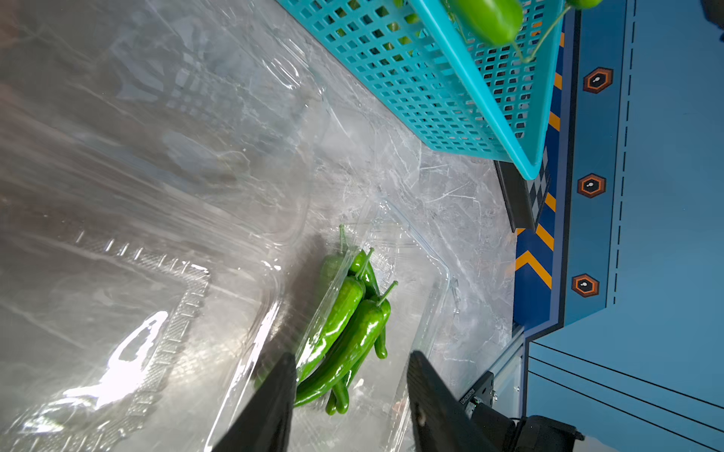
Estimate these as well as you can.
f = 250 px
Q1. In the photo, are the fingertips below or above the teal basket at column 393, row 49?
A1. Below

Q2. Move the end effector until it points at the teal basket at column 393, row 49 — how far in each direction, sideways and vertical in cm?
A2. right by 2.5 / up by 10.8

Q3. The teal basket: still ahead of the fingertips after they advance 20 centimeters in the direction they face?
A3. Nope

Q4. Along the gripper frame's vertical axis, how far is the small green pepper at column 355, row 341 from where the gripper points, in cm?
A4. down by 7.9

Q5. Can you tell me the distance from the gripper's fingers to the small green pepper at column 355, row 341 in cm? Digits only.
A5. 10.9

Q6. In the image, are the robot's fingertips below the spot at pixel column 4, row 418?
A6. Nope

